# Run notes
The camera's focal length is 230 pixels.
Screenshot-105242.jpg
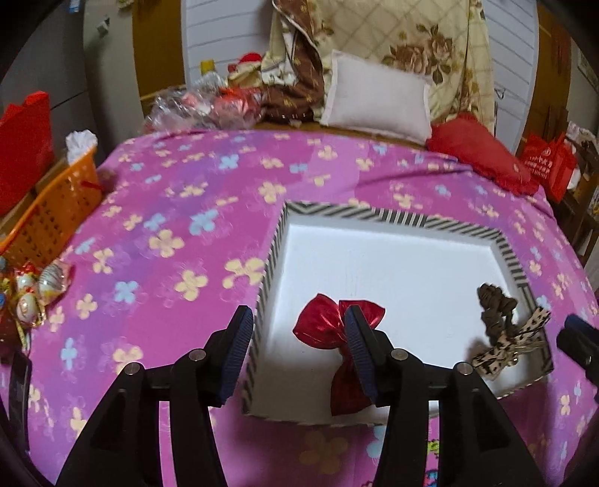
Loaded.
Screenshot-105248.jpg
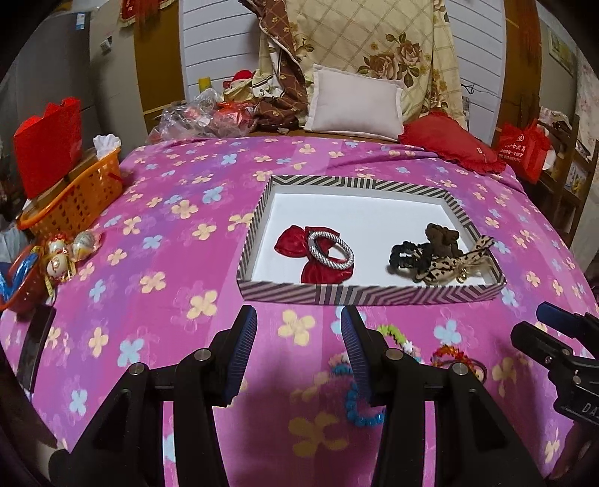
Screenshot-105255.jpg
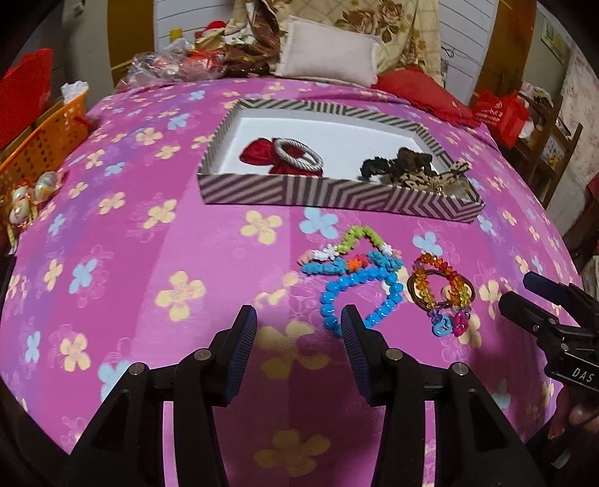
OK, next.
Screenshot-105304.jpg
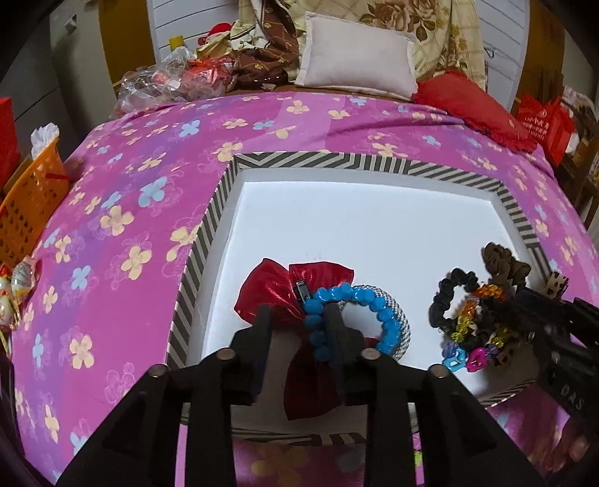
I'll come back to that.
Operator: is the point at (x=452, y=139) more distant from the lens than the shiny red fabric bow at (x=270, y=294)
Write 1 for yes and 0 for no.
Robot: 1
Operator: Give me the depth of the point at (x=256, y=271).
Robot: Approx. 15.5cm.
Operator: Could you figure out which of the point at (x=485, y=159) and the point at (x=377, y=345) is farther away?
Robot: The point at (x=485, y=159).
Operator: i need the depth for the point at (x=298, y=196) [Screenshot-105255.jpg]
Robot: Approx. 20.3cm.
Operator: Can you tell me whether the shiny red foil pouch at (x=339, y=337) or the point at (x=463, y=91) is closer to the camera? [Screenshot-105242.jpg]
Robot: The shiny red foil pouch at (x=339, y=337).
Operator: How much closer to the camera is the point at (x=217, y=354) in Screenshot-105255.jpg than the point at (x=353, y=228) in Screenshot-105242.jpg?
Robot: 19.9cm.
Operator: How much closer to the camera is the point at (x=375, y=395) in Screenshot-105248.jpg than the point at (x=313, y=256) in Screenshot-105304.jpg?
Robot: 11.4cm.
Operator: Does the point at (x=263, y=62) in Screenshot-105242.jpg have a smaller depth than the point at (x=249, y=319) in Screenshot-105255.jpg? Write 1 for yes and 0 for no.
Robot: 0
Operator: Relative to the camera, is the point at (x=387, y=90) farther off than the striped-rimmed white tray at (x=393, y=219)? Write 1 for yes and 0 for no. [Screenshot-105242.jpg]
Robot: 1
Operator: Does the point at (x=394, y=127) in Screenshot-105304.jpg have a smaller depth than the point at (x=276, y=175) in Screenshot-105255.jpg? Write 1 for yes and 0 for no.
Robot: 0
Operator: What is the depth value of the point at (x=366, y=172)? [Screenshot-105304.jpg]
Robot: Approx. 21.5cm.
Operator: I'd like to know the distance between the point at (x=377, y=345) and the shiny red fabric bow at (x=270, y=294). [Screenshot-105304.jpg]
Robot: Approx. 7.4cm.
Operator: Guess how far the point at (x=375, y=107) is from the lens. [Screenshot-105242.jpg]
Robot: Approx. 62.9cm.
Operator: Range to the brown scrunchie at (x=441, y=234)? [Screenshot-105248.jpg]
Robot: Approx. 28.2cm.
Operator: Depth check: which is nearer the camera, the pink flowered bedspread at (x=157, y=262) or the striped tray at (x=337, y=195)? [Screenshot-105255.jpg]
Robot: The pink flowered bedspread.
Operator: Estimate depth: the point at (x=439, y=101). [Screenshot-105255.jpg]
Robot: Approx. 53.3cm.
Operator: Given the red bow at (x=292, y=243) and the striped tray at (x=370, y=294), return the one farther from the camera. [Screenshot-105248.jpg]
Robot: The red bow.
